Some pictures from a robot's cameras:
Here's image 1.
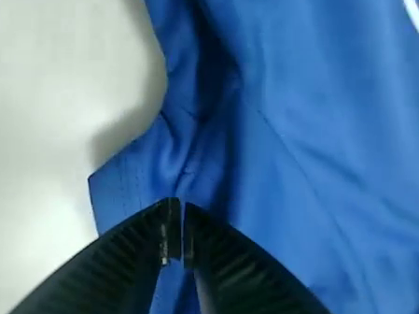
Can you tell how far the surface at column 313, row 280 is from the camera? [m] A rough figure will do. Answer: 0.18 m
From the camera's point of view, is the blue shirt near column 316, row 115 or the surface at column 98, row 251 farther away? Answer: the blue shirt near column 316, row 115
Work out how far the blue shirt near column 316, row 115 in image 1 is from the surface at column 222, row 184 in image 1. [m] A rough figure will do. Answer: 0.04 m
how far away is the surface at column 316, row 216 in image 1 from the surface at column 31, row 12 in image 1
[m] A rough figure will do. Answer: 0.13 m
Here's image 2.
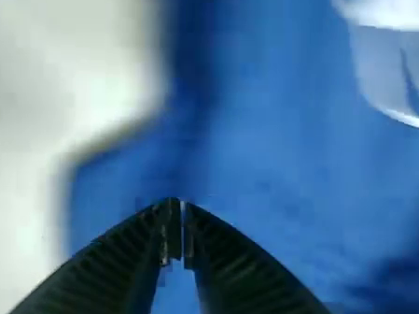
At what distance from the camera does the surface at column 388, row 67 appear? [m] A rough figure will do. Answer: 0.19 m
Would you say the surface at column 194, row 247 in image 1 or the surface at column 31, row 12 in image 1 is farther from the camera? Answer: the surface at column 31, row 12 in image 1
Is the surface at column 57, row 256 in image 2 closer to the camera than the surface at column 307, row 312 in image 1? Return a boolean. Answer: false
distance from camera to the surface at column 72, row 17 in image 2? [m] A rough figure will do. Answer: 0.16 m
